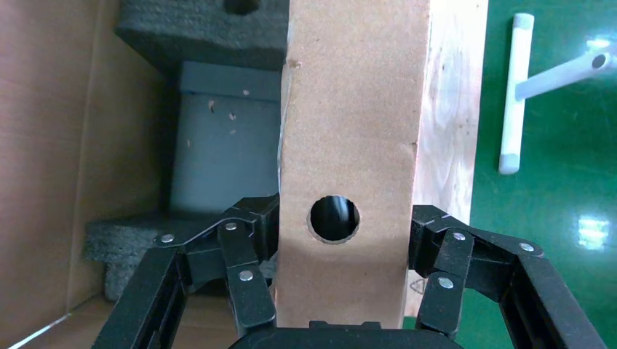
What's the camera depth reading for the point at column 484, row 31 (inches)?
16.4 in

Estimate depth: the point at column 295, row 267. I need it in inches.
4.8 in

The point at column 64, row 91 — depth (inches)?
11.5 in

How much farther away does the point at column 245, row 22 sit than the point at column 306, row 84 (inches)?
8.7 in

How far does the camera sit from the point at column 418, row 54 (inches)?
4.5 in

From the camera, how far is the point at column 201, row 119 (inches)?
17.1 in

